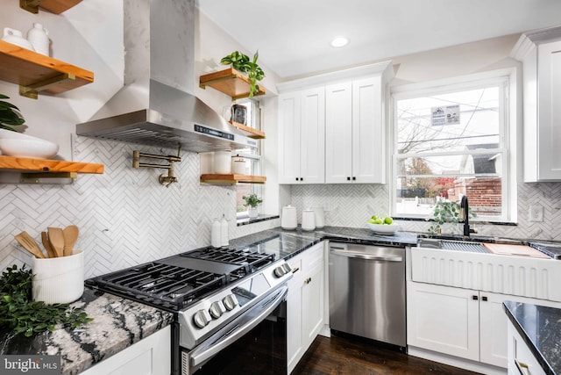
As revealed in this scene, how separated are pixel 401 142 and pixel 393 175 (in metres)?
0.36

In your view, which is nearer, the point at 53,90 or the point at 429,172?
the point at 53,90

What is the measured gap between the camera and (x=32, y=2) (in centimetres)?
117

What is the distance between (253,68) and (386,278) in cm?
202

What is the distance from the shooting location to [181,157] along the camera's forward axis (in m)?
1.94

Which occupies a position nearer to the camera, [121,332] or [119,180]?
[121,332]

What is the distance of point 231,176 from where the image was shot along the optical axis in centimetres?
205

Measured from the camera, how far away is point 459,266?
2.07m

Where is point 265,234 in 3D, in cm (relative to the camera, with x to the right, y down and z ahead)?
(-15, 46, 274)

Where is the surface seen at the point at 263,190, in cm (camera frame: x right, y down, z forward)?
(-20, 3, 326)

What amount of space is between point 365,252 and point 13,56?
240cm

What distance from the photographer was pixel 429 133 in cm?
288

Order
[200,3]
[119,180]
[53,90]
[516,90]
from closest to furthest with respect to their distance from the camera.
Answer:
1. [53,90]
2. [119,180]
3. [200,3]
4. [516,90]

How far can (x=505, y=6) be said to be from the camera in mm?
2059

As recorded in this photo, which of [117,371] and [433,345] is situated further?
[433,345]

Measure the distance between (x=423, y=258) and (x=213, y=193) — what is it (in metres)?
1.75

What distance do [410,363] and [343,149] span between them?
1.93 meters

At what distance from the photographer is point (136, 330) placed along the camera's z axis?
0.92 m

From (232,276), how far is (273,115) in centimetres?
220

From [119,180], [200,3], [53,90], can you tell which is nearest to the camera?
[53,90]

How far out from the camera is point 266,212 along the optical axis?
3271mm

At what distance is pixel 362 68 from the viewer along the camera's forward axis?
2.69 m

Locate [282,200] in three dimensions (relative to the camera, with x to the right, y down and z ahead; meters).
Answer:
(0.03, 0.16, 3.27)
